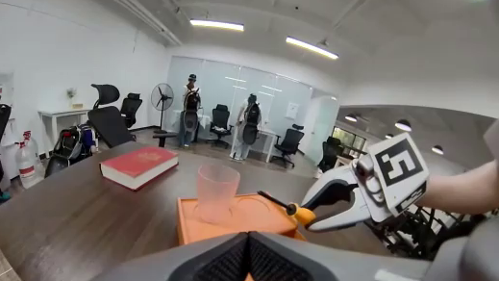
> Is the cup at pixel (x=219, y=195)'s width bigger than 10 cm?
no
